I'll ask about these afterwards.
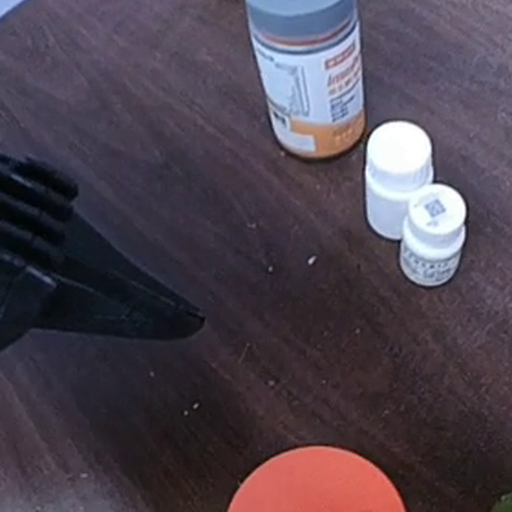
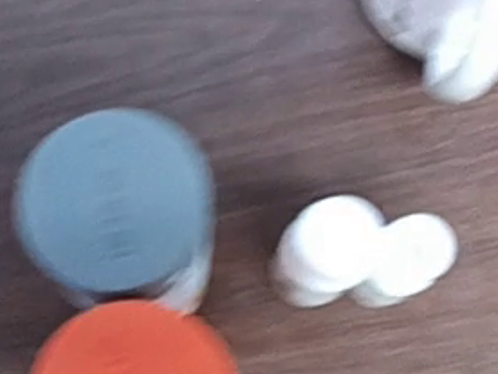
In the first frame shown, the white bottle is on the right.
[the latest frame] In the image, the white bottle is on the right.
